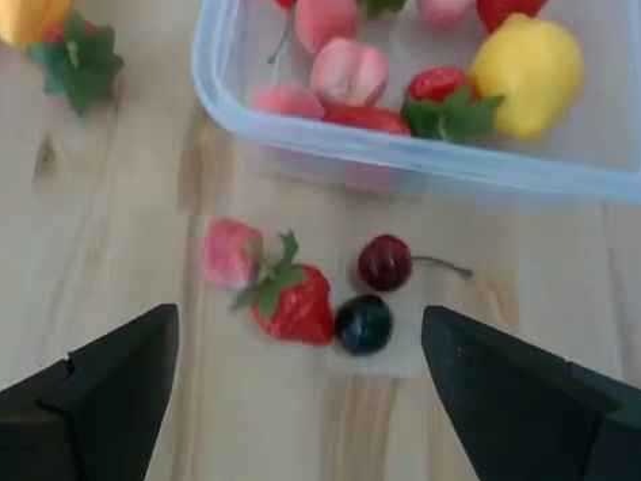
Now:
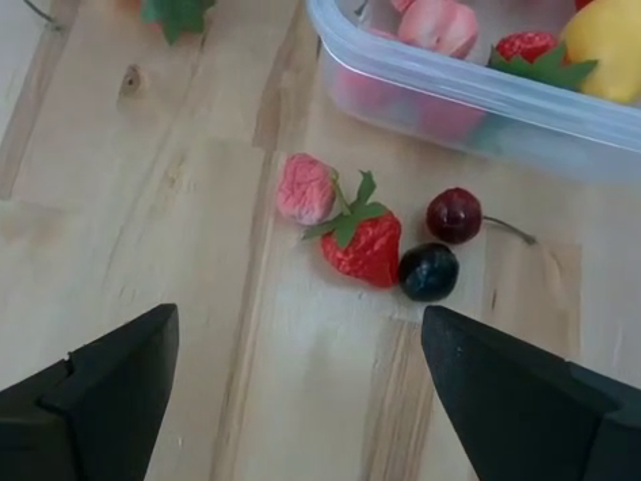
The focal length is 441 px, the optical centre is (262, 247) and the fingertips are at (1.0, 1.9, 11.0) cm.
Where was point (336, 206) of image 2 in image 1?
[262, 269]
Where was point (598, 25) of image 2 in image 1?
[501, 60]
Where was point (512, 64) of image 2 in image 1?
[423, 106]
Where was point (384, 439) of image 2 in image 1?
out of view
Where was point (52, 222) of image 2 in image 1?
out of view
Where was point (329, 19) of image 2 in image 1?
[227, 111]
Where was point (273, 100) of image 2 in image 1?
[193, 159]
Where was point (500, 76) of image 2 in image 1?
[406, 142]
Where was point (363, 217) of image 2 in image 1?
[285, 284]
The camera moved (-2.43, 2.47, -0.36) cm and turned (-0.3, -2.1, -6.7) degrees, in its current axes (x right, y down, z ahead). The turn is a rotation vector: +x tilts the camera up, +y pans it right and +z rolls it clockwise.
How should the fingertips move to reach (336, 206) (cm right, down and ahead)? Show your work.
In image 1: (262, 269)
Lens distortion: small
Without the rotation = (262, 269) rotated by (0.3, 2.1, 6.7) degrees = (276, 267)
Disparity in y = 267 - 206 = 61 px
Pixels from centre = 267 - 247 = 20 px
Depth = (focal length · move down - pixels from centre · move ahead) / disparity = (441 · 2.47 - 20 · (-0.36)) / 61 = (1089.27 - (-7.2)) / 61 = 1096.47 / 61 = 18.0 cm
Right of the camera = (x - centre x) · depth / focal length = (336 - 262) · 18.0 / 441 = 3.0 cm
Down from the camera = (y - centre y) · depth / focal length = (206 - 247) · 18.0 / 441 = -1.7 cm
From the fingertips = (right, down, depth) - fingertips = (3.0, -1.7, 18.0) - (1.0, 1.9, 11.0) = (2.0, -3.6, 7.0) cm
Would the fingertips close on that exact spot? no
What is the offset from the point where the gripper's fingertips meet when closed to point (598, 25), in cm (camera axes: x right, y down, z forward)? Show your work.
In image 1: (501, 60)
Lens distortion: small
Without the rotation = (501, 60) rotated by (0.3, 2.1, 6.7) degrees = (544, 84)
Disparity in y = 84 - 25 = 59 px
Pixels from centre = 84 - 247 = -163 px
Depth = (focal length · move down - pixels from centre · move ahead) / disparity = (441 · 2.47 - (-163) · (-0.36)) / 59 = (1089.27 - 58.68) / 59 = 1030.59 / 59 = 17.5 cm
Right of the camera ≈ 13.5 cm
Down from the camera ≈ -9.0 cm
From the fingertips = (right, down, depth) - fingertips = (13.5, -9.0, 17.5) - (1.0, 1.9, 11.0) = (12.5, -10.9, 6.5) cm
Would the fingertips close on that exact spot? no
